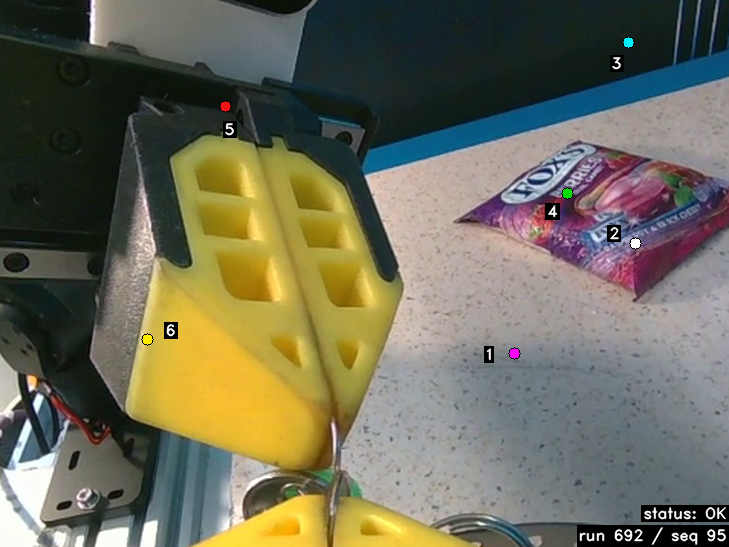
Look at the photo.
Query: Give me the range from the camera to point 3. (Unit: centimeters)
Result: 65.3
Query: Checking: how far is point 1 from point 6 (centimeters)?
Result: 32.2
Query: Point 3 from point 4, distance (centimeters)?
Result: 28.7
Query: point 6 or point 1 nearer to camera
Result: point 6
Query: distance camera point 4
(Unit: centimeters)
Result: 46.6
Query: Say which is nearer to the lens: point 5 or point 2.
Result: point 5
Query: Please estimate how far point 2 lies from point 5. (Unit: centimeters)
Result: 34.4
